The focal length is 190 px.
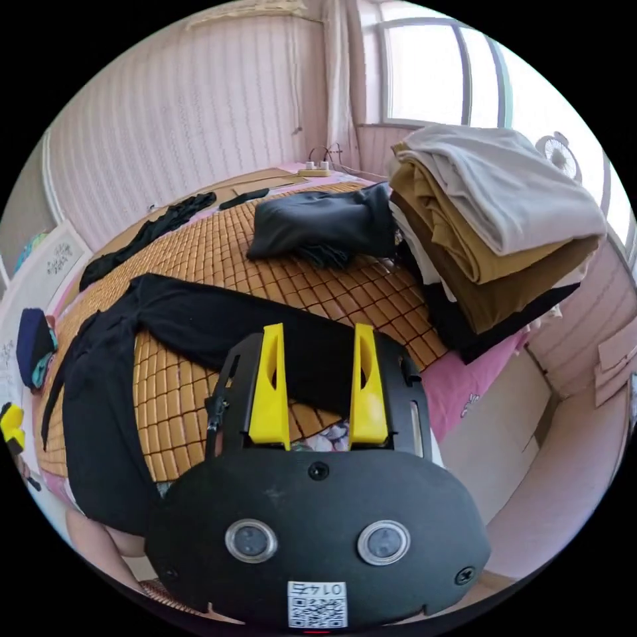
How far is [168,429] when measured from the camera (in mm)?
191

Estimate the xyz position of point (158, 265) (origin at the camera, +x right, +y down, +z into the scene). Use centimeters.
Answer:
(-50.7, -19.4, 45.6)

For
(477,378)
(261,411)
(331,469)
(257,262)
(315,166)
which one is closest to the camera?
(331,469)

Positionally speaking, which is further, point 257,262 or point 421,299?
point 257,262

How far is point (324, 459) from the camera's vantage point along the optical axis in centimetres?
4.7

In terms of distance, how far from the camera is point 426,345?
247mm

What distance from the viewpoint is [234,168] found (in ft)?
4.032

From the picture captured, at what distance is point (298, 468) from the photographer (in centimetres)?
4.4

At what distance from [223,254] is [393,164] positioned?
42.5 cm

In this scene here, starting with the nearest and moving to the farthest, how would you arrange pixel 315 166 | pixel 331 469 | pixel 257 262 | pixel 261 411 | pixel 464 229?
pixel 331 469 → pixel 261 411 → pixel 464 229 → pixel 257 262 → pixel 315 166

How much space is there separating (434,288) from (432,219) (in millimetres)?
115

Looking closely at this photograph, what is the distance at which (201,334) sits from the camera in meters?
0.278

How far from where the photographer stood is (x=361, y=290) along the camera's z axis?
0.316 meters

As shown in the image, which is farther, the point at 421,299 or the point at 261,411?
the point at 421,299

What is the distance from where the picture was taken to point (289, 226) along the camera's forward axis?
0.326 meters

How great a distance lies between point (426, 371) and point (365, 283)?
18.2 cm

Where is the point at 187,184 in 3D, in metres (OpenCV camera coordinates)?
(-1.151, -1.267, 1.146)

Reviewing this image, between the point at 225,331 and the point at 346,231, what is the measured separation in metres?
0.271

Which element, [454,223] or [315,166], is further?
[315,166]

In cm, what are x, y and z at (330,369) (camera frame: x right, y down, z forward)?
(2.0, 5.6, 23.5)

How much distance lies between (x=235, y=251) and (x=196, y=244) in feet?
0.647

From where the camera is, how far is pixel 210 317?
0.978 ft

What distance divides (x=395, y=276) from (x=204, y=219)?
2.586 feet
